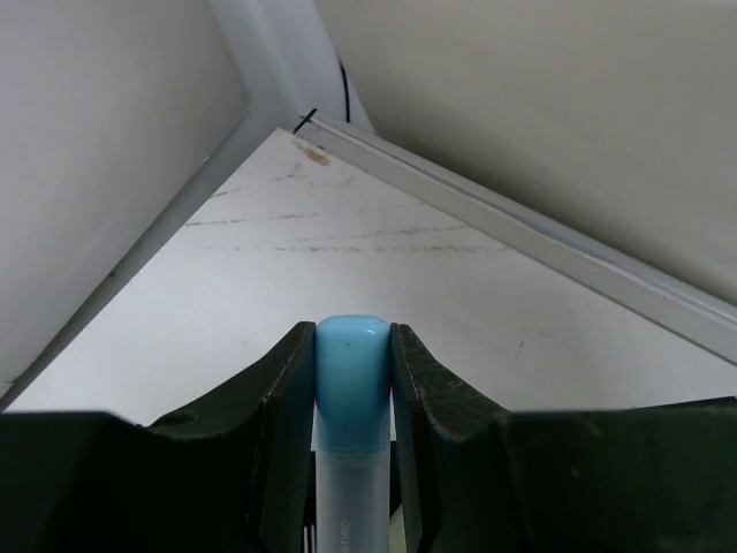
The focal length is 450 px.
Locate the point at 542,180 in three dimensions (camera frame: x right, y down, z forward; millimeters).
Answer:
(139, -83, 363)

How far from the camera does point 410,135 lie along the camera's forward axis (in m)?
0.456

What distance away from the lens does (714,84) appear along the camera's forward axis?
21.5 centimetres

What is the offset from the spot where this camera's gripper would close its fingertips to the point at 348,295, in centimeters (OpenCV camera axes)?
(-1.2, -0.7, 19.9)

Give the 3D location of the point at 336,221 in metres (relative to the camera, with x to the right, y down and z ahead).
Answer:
(-0.029, -0.051, 0.379)

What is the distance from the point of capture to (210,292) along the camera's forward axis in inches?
14.51

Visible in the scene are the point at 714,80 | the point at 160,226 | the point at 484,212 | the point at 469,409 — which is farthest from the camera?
the point at 160,226

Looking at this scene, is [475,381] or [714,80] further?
[475,381]

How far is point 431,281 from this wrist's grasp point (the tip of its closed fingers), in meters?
0.201

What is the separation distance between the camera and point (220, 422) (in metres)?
0.070

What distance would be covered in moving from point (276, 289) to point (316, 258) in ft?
0.132

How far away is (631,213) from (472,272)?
0.396 ft

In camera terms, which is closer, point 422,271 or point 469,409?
point 469,409

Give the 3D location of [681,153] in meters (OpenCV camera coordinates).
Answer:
(0.179, -0.075, 0.257)

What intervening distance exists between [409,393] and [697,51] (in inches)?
9.05

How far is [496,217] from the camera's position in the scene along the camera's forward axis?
37.2 centimetres

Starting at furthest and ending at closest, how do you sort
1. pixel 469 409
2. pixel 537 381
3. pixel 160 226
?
1. pixel 160 226
2. pixel 537 381
3. pixel 469 409

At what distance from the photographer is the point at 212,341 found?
0.349 metres

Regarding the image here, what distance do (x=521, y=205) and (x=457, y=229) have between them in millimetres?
65

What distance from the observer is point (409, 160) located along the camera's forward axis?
0.410 m

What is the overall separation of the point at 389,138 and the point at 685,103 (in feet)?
0.999

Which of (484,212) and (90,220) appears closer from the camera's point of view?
(484,212)

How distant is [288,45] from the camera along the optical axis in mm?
519

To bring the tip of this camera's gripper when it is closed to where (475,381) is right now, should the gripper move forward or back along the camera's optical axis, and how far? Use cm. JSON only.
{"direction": "forward", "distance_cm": 15.7}

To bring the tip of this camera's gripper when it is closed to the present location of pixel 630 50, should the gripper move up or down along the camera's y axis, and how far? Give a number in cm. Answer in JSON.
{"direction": "up", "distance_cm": 13.6}

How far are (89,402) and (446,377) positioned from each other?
0.346m

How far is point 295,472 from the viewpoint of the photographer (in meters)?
0.098
